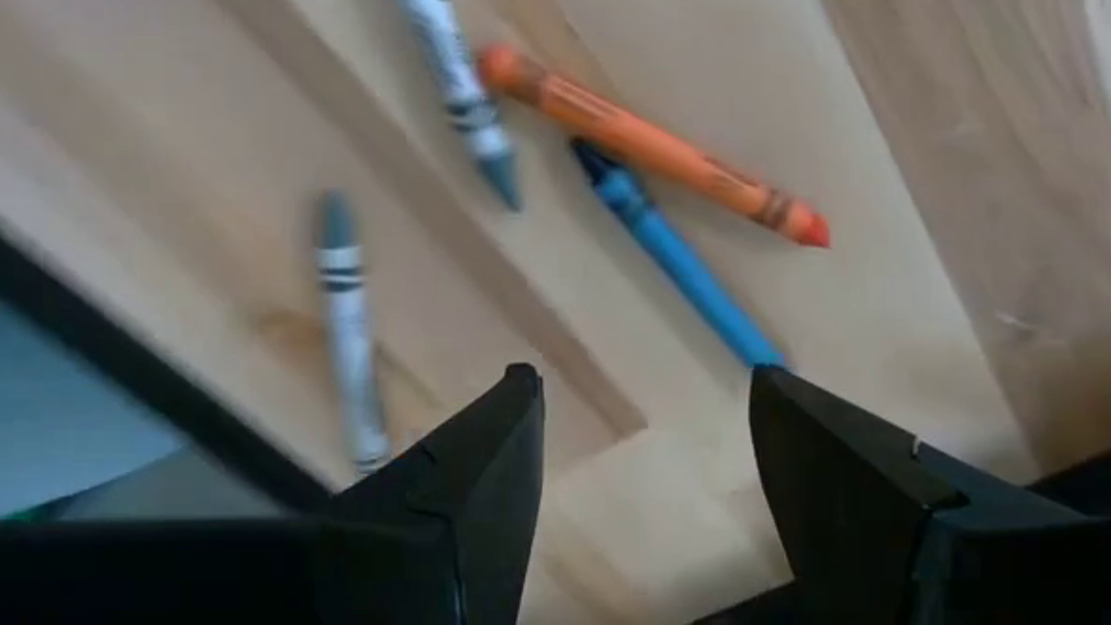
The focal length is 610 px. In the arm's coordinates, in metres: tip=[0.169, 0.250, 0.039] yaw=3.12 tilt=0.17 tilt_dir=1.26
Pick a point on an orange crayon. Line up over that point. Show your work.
Orange crayon: pixel (649, 148)
Going straight down, the gripper lands at: (652, 267)
Error right in the picture ≈ -0.002 m
Error up in the picture ≈ 0.030 m
Picture right, in the arm's axes = (cos(yaw), sin(yaw)) = (cos(3.12), sin(3.12)) = (-1.000, 0.022)
Picture up, in the arm's axes = (-sin(yaw), cos(yaw)) = (-0.022, -1.000)
Move = error right × picture right + error up × picture up = -0.002 × (-1.000, 0.022) + 0.030 × (-0.022, -1.000) = (0.001, -0.030) m
New position = tip + move = (0.169, 0.250) + (0.001, -0.030) = (0.170, 0.220) m
Distance to move = √(0.001² + (-0.030)²) = 0.030 m
Already lined up (within 0.02 m)? 0.030 ≥ 0.02, so no
